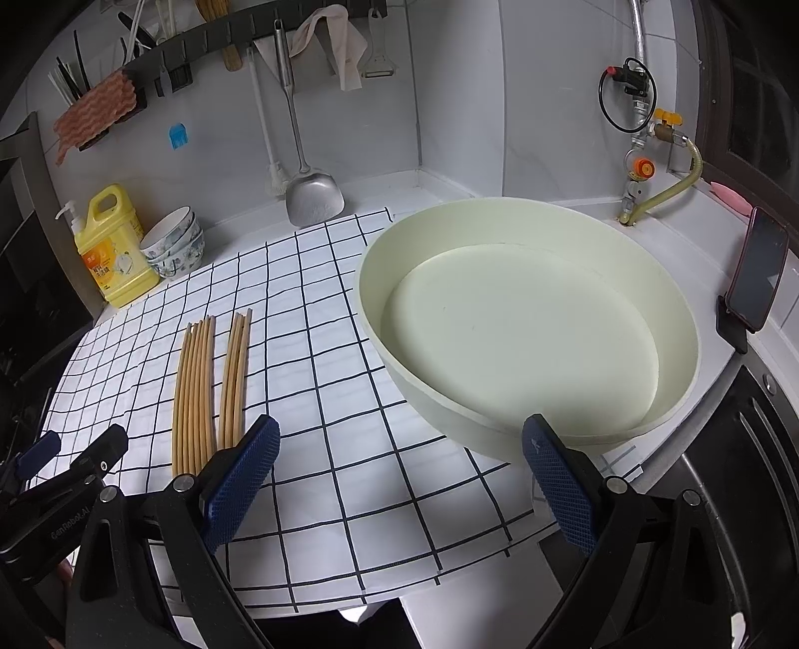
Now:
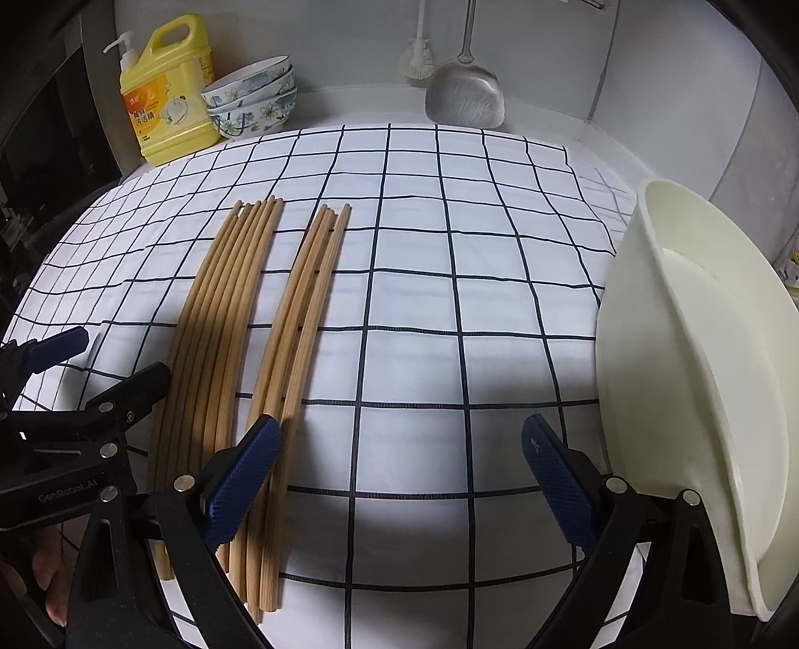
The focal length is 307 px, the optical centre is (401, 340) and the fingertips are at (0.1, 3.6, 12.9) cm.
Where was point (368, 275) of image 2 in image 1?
[264, 344]
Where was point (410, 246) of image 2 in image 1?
[284, 321]
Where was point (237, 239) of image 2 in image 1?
[195, 345]
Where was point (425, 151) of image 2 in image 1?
[290, 255]
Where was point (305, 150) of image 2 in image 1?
[219, 278]
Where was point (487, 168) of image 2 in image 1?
[330, 251]
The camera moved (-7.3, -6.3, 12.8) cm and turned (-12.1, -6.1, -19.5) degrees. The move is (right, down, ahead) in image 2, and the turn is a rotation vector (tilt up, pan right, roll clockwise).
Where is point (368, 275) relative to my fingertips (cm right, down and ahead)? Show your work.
Same point in image 1: (264, 344)
Lens distortion: too large to triangulate
Depth ≈ 16.8 cm
Right of the camera = (x − centre x) × depth / focal length = (368 − 401) × 16.8 / 307 = -1.8 cm
Down from the camera = (y − centre y) × depth / focal length = (275 − 340) × 16.8 / 307 = -3.6 cm
Offset = (right, down, depth) − fingertips = (-1.8, -3.6, 16.8) − (0.1, 3.6, 12.9) = (-1.9, -7.2, 3.9) cm
Would the fingertips close on that exact spot? no
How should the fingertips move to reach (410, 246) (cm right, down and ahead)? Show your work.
Same point in image 1: (284, 321)
Lens distortion: too large to triangulate
Depth ≈ 18.1 cm
Right of the camera ≈ 0.6 cm
Down from the camera ≈ -5.7 cm
Offset = (right, down, depth) − fingertips = (0.6, -5.7, 18.1) − (0.1, 3.6, 12.9) = (0.5, -9.3, 5.2) cm
Would the fingertips close on that exact spot? no
